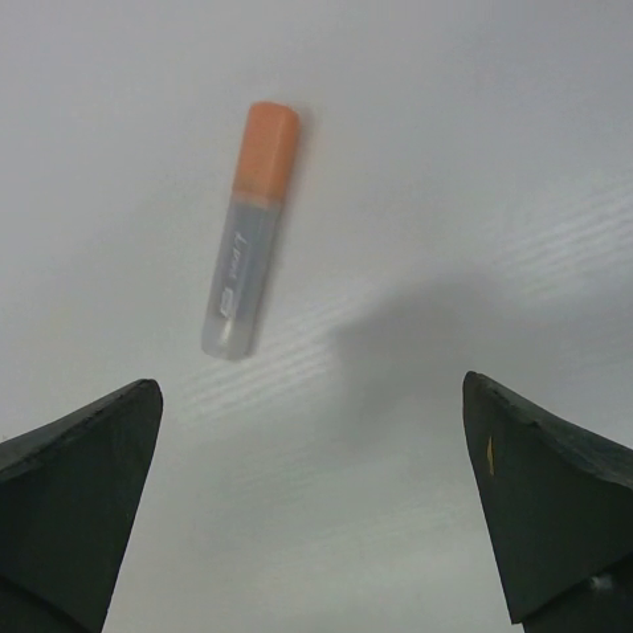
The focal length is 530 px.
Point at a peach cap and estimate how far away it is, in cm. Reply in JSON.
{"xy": [268, 146], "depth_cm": 23.4}
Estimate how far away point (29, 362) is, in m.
0.294
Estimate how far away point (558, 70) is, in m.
0.217
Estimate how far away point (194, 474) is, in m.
0.270
